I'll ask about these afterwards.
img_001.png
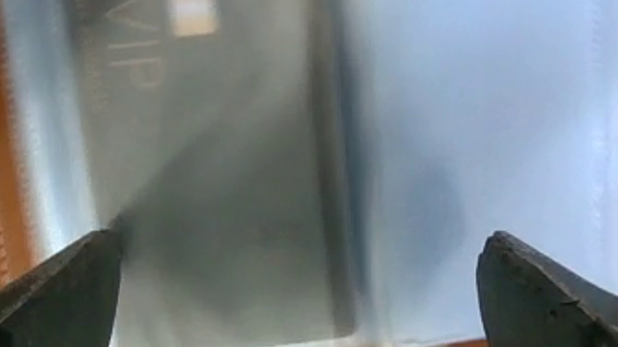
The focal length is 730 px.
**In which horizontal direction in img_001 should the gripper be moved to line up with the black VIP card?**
left

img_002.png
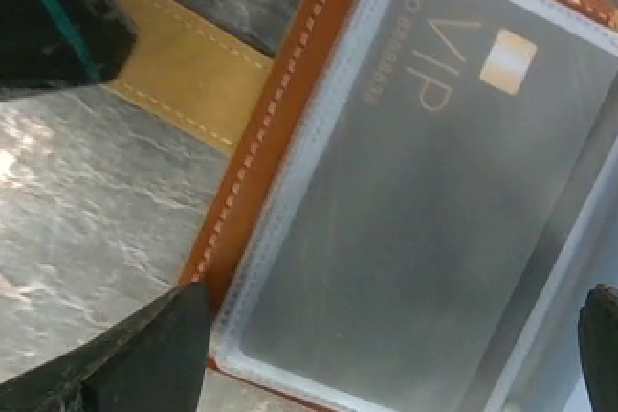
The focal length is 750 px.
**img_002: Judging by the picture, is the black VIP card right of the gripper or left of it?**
right

